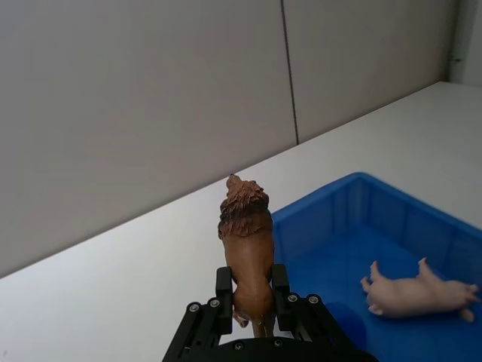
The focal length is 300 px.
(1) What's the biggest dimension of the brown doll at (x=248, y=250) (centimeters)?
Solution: 8.1
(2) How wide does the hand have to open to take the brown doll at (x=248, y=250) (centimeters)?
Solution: 2.9
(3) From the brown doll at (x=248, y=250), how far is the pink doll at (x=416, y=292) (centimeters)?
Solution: 17.4
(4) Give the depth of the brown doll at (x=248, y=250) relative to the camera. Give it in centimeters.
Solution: 17.5
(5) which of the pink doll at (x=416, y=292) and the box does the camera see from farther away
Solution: box
